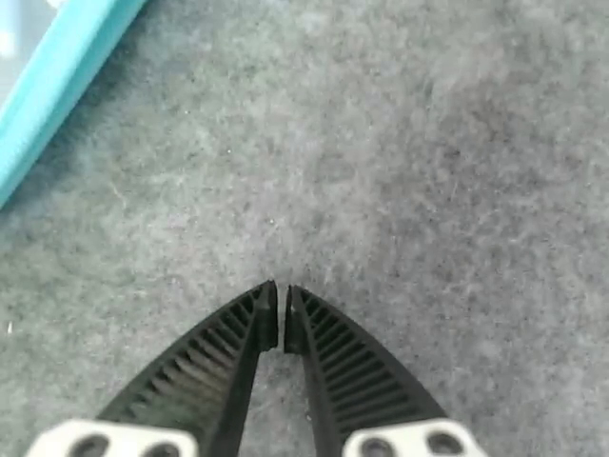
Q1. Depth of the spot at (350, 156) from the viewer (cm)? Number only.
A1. 13.9

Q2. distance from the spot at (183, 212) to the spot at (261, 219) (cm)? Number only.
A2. 2.4

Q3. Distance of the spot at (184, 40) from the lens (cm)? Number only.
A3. 13.8

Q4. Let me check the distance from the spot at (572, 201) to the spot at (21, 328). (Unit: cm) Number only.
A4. 17.9

